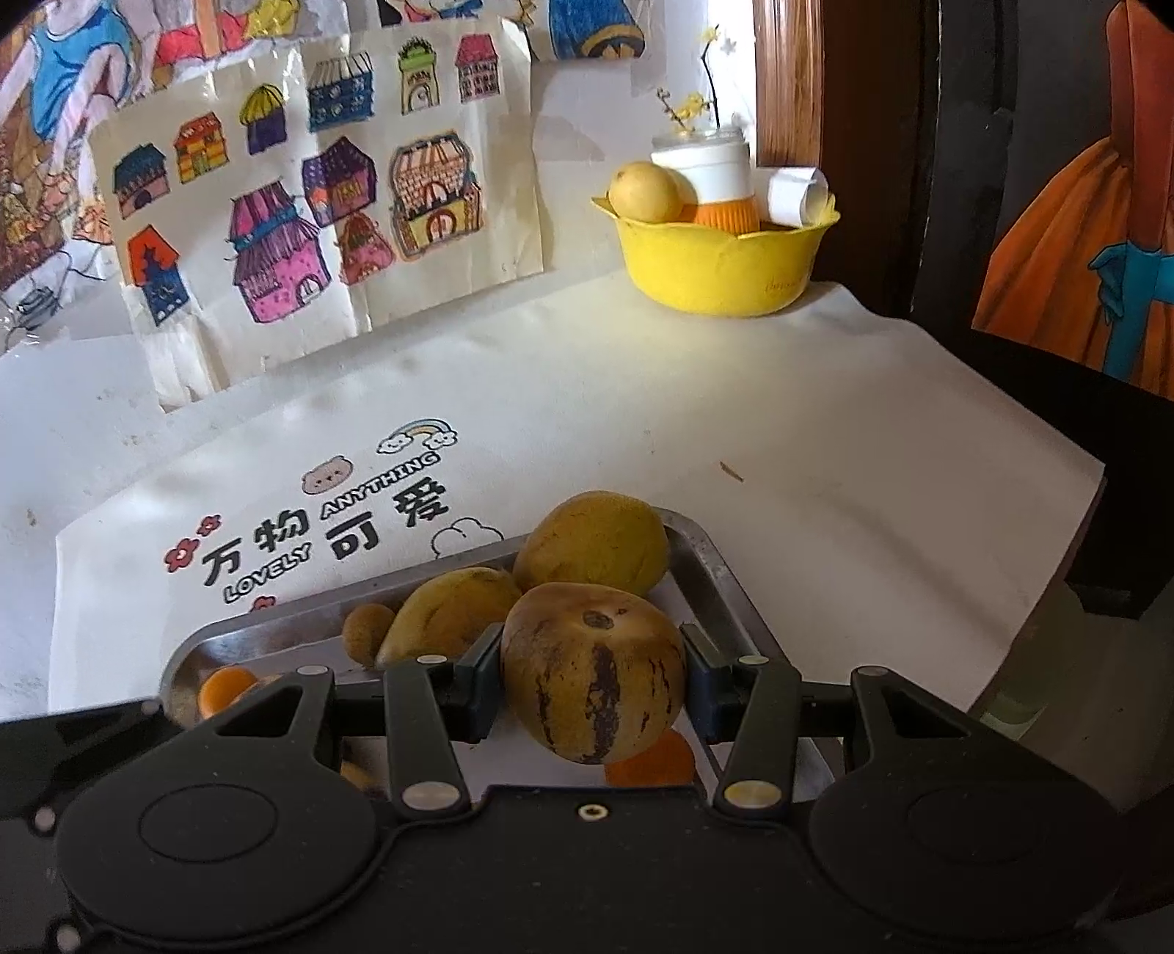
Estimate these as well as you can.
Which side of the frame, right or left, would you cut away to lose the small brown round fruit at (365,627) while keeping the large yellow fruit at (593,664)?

left

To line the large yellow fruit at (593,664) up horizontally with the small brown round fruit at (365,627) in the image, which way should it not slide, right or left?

right

